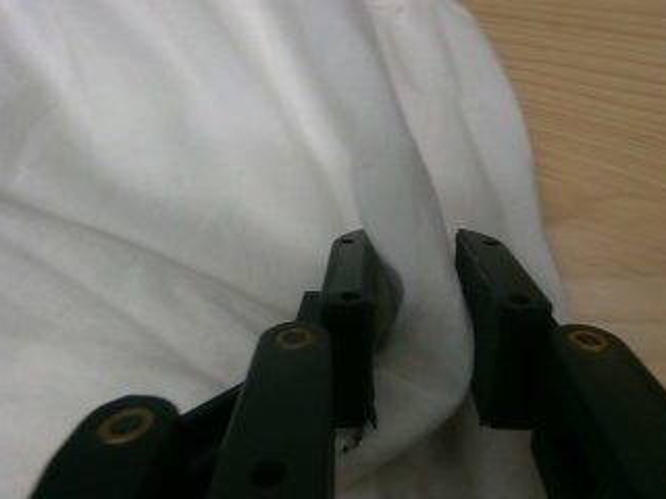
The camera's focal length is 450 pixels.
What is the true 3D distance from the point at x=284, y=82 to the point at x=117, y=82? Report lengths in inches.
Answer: Roughly 2.2 inches.
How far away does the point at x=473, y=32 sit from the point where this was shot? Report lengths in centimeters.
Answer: Roughly 14.4 centimeters.
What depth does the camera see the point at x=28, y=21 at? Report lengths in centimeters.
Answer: Roughly 16.4 centimeters.
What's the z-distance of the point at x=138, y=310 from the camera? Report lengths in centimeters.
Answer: Roughly 10.7 centimeters.
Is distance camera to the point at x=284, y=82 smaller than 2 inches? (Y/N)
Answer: N.
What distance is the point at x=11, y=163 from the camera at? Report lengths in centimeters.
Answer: Roughly 13.4 centimeters.
